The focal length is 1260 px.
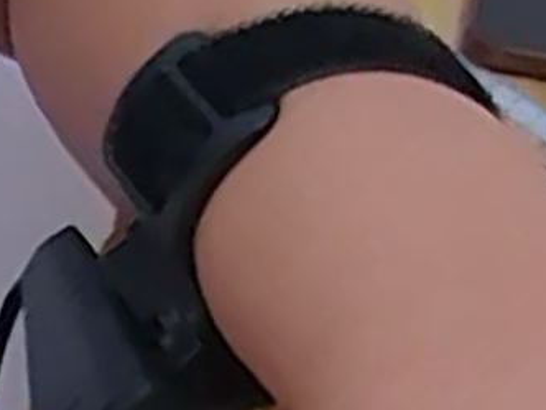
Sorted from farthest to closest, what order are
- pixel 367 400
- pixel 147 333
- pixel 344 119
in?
pixel 147 333
pixel 344 119
pixel 367 400

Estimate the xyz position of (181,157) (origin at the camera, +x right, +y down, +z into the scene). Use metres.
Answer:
(-0.016, -0.008, 0.225)

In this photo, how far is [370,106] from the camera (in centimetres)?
21.7

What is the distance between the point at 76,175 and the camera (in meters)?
0.489

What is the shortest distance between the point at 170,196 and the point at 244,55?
1.14 inches

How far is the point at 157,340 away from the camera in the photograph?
240 mm

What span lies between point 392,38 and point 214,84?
0.110 ft

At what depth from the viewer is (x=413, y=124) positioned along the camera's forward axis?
216 millimetres

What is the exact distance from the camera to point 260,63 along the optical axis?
227mm

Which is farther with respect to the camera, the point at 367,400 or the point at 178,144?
the point at 178,144

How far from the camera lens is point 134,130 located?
0.237 metres

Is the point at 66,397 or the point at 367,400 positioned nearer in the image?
the point at 367,400

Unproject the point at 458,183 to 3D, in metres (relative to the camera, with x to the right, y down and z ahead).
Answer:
(0.031, -0.004, 0.207)

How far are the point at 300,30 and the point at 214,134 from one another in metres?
0.026

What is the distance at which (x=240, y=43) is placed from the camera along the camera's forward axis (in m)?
0.232

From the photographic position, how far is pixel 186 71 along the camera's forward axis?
23.4 centimetres

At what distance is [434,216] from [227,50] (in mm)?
54

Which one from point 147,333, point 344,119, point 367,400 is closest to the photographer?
point 367,400

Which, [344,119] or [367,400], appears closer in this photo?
[367,400]

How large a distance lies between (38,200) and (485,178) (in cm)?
31.6

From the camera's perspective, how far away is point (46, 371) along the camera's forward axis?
25.4cm

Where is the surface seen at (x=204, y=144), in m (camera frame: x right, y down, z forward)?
(-0.012, -0.011, 0.222)
